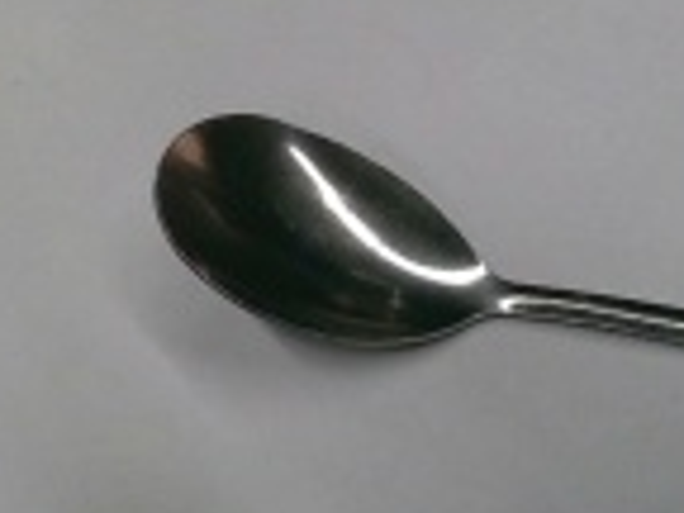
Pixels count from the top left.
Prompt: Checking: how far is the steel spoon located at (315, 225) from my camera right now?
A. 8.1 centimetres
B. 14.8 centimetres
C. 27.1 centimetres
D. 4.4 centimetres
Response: B.

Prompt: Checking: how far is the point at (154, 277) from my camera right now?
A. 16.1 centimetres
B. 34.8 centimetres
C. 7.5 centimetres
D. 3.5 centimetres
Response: A.

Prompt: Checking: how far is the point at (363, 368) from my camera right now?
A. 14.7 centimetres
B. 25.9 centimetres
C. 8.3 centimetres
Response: A.

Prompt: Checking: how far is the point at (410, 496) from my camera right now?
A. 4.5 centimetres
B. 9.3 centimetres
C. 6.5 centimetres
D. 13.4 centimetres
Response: D.

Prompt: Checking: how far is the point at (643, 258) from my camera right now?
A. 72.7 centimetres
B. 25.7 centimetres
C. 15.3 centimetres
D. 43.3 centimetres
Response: C.

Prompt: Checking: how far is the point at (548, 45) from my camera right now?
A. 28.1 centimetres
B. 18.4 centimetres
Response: B.

